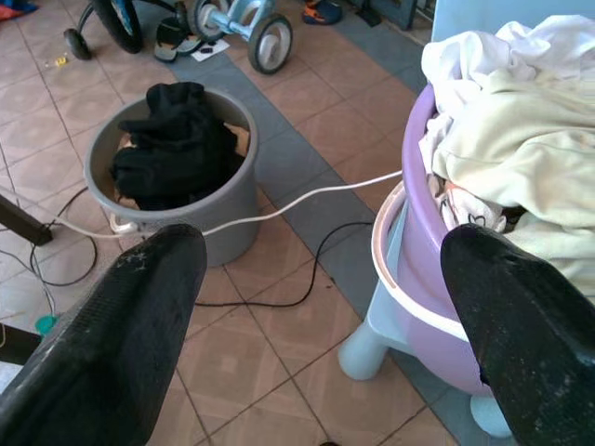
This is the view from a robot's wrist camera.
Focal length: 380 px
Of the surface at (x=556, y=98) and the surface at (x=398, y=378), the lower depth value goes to the surface at (x=556, y=98).
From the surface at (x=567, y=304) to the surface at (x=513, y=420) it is 2.7 centimetres.
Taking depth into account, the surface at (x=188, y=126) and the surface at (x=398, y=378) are 65.0 centimetres apart.
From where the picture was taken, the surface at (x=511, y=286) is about 6.8 centimetres away.
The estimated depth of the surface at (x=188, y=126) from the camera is 65.7 centimetres.
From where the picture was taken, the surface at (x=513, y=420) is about 7.1 centimetres away.
